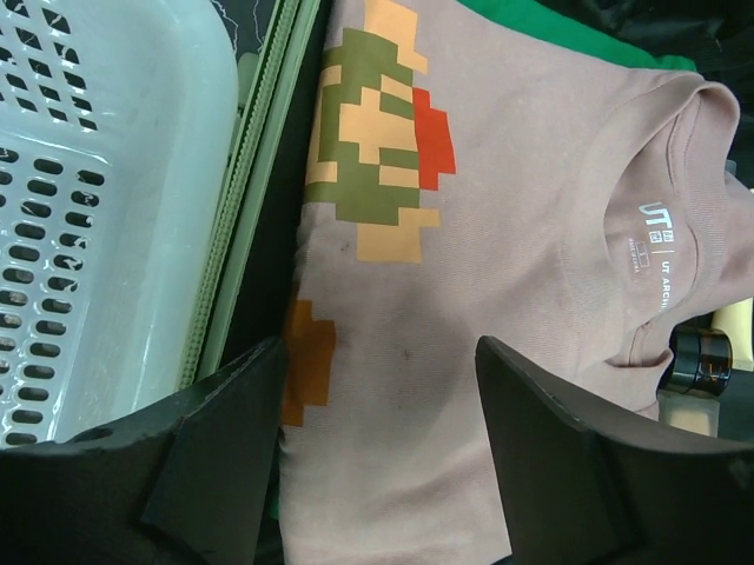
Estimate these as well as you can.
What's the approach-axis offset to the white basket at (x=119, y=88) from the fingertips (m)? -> 0.066 meters from the fingertips.
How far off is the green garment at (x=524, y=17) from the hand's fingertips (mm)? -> Something like 177 millimeters.
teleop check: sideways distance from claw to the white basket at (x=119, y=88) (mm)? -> Roughly 84 millimeters to the left for the white basket at (x=119, y=88).
